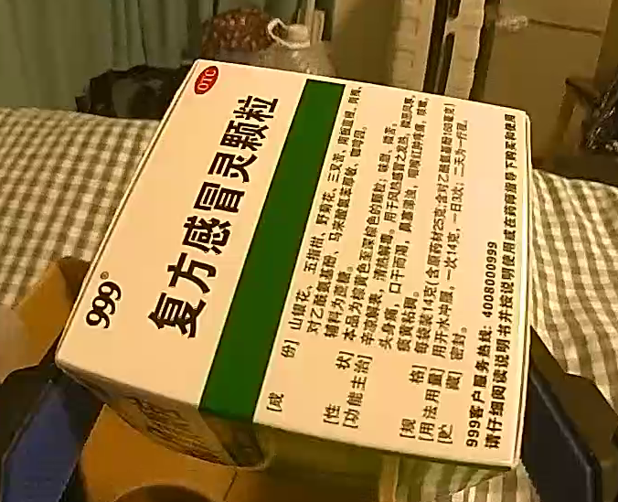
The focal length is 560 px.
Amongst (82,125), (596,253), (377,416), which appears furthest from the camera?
(82,125)

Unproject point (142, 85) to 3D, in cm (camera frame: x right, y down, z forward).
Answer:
(-66.7, -64.4, 210.1)

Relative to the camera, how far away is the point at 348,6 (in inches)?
79.38

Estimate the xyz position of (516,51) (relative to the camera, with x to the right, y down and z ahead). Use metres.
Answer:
(0.686, -0.632, 1.667)

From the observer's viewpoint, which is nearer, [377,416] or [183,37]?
[377,416]

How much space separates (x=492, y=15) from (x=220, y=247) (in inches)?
70.55

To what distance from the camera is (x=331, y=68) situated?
164.0 centimetres

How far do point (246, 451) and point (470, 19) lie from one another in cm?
172.2

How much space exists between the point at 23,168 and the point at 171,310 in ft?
1.692

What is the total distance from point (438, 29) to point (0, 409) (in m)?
1.747

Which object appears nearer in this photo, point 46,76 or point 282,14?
point 46,76

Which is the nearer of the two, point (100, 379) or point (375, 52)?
point (100, 379)

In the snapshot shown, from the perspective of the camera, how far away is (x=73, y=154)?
0.536 m

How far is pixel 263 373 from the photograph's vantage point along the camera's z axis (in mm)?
87

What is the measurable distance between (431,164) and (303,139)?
0.085 feet

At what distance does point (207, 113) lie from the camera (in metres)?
0.114

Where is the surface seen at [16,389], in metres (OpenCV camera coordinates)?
(-0.049, 0.026, 0.086)

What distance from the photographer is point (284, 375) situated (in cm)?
8.7

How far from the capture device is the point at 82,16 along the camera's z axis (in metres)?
1.848

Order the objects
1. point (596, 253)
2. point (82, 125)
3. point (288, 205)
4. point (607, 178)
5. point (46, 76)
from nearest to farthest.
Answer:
point (288, 205)
point (596, 253)
point (82, 125)
point (607, 178)
point (46, 76)

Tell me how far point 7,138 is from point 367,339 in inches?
23.57

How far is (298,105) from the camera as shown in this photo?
0.115 meters

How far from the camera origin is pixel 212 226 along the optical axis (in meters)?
0.101
